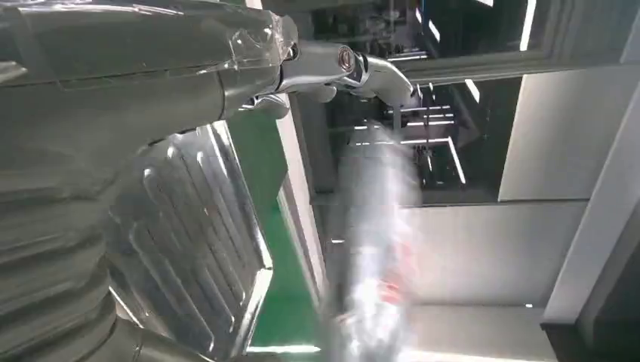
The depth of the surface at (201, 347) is 34.2 centimeters.
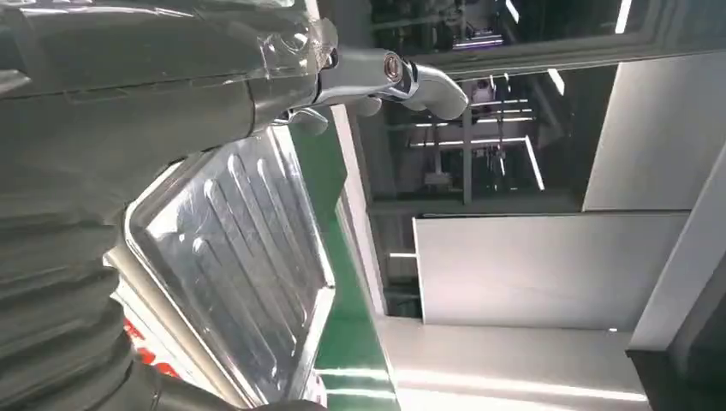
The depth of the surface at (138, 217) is 21.5 centimeters.
